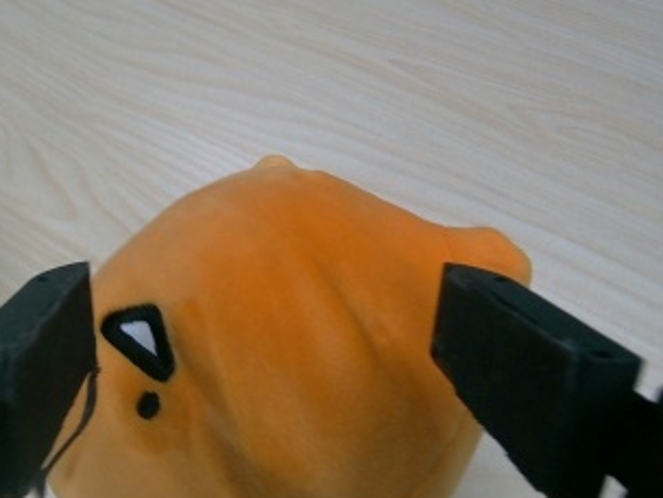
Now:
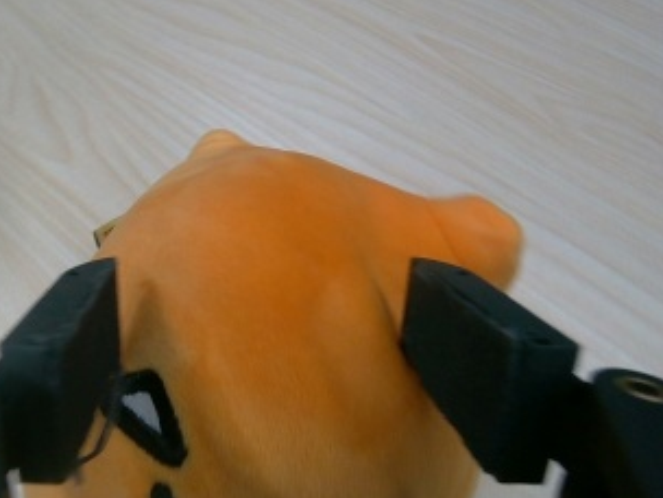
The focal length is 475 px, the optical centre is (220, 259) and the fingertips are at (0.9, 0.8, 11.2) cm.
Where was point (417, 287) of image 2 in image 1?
[451, 293]
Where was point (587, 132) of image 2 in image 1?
[561, 133]
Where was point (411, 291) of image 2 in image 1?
[443, 298]
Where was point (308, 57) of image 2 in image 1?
[290, 92]
